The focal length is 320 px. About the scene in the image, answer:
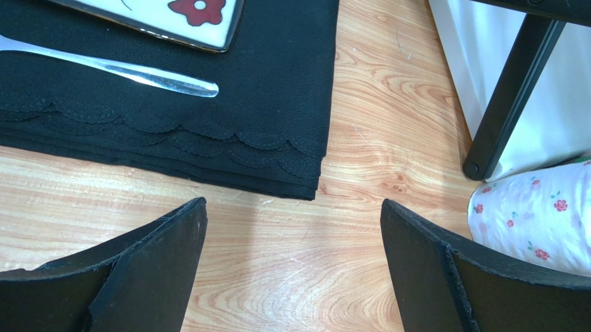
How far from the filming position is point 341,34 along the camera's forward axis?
0.974ft

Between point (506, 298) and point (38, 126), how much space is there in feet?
0.782

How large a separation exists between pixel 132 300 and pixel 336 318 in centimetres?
19.3

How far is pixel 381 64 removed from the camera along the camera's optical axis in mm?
307

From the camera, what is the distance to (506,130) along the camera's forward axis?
0.279 metres

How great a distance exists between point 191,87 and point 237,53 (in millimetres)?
47

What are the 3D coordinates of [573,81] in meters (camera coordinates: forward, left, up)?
(0.376, -0.332, 0.101)

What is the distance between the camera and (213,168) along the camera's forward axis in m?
0.216

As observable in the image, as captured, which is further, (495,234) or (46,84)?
(495,234)

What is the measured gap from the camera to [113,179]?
0.671ft

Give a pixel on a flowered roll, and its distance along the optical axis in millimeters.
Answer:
(542, 209), 245 millimeters

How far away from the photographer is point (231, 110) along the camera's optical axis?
231 millimetres

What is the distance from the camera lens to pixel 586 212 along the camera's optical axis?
0.219 m

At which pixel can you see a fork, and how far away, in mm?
[125,68], 214 mm

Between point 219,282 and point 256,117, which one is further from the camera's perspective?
point 256,117

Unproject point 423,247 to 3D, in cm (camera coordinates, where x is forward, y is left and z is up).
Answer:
(10.2, -4.1, -2.6)

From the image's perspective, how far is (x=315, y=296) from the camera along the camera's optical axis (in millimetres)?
235

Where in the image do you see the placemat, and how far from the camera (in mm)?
(271,99), 243 mm

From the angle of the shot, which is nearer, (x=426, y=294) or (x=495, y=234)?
(x=426, y=294)

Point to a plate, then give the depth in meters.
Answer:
(191,11), 0.228 meters

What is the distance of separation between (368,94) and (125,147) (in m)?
0.206
